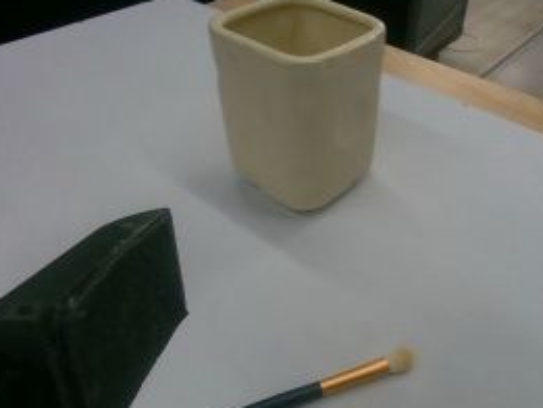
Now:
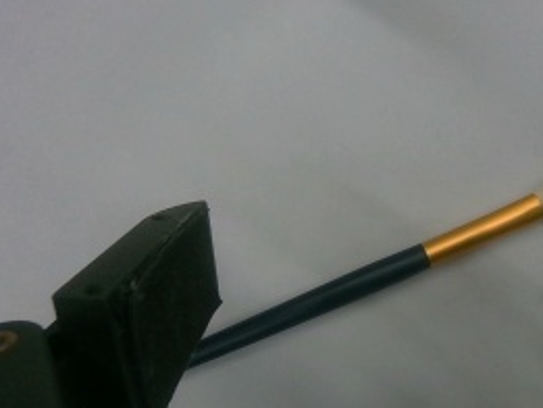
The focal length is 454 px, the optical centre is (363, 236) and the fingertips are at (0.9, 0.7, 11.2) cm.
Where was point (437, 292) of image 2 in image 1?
out of view
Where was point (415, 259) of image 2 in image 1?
[311, 389]
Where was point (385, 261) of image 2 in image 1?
[288, 391]
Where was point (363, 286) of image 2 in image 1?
[276, 404]
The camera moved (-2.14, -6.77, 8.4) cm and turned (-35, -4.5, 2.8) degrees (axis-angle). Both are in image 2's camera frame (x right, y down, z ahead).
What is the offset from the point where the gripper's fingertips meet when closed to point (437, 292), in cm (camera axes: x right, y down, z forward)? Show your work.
Same point in image 1: out of view, so can't triangulate
Estimated depth ≈ 13.3 cm
Right of the camera = (x - centre x) · depth / focal length = (437 - 363) · 13.3 / 454 = 2.2 cm
Down from the camera = (y - centre y) · depth / focal length = (292 - 236) · 13.3 / 454 = 1.6 cm
From the fingertips = (right, down, depth) - fingertips = (2.2, 1.6, 13.3) - (0.9, 0.7, 11.2) = (1.3, 0.9, 2.1) cm
Is that point where the fingertips would close? no
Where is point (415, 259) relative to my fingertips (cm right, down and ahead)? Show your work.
Same point in image 1: (311, 389)
Lens distortion: small
Without the rotation = (311, 389) rotated by (35, 4.5, -2.8) degrees = (349, 104)
Shift in y = 104 - 259 = -155 px
Pixels from centre = 104 - 236 = -132 px
Depth = (focal length · move down - pixels from centre · move ahead) / shift = (454 · (-6.77) - (-132) · 8.4) / (-155) = (-3073.58 - (-1108.8)) / (-155) = -1964.78 / (-155) = 12.7 cm
Right of the camera = (x - centre x) · depth / focal length = (415 - 363) · 12.7 / 454 = 1.5 cm
Down from the camera = (y - centre y) · depth / focal length = (259 - 236) · 12.7 / 454 = 0.6 cm
From the fingertips = (right, down, depth) - fingertips = (1.5, 0.6, 12.7) - (0.9, 0.7, 11.2) = (0.6, -0.1, 1.5) cm
Is that point where the fingertips would close? maybe
